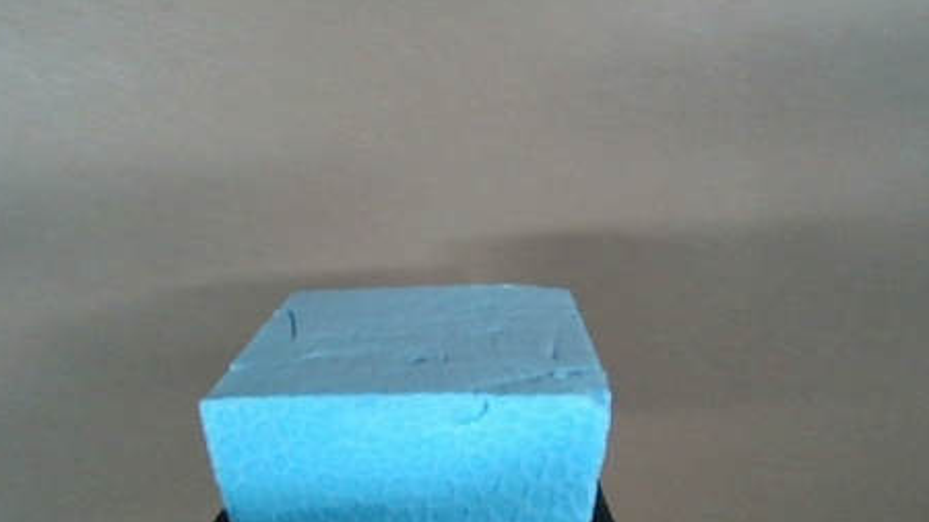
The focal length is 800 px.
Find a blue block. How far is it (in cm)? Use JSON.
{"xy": [409, 438], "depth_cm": 11.9}
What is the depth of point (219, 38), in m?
0.227
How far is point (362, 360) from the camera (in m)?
0.130
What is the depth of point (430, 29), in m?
0.228
